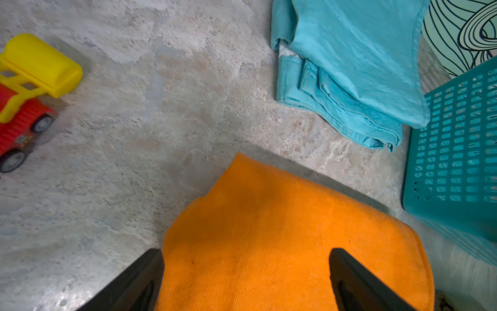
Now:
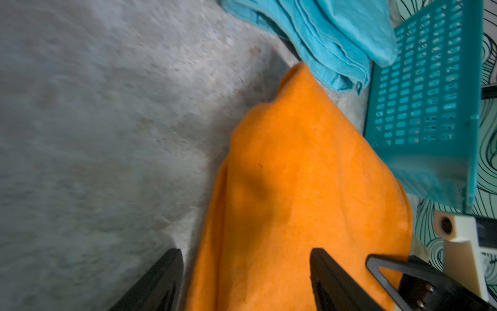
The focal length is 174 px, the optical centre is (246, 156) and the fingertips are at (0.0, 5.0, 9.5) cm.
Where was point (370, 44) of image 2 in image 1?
[397, 113]
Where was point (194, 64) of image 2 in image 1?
[257, 137]
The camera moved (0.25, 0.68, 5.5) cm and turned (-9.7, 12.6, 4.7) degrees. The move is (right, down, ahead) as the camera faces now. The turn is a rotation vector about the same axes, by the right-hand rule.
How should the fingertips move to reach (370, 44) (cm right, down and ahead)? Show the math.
Match in image 1: (397, 113)
Lens distortion: small, but non-square pixels can throw off triangulation
Depth by eye ≈ 17.0 cm
Right of the camera ≈ 12.1 cm
Down from the camera ≈ -10.2 cm
From the fingertips = (right, down, depth) - fingertips = (12.1, -10.2, 17.0) - (0.0, 5.0, 9.5) = (12.1, -15.2, 7.5) cm
Between the fingers? no
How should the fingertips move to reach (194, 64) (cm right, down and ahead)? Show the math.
Match in image 1: (257, 137)
Lens distortion: small, but non-square pixels can throw off triangulation
Depth by eye ≈ 10.0 cm
Right of the camera ≈ -3.0 cm
Down from the camera ≈ -4.9 cm
From the fingertips = (right, down, depth) - fingertips = (-3.0, -4.9, 10.0) - (0.0, 5.0, 9.5) = (-3.0, -9.9, 0.5) cm
Between the fingers? no
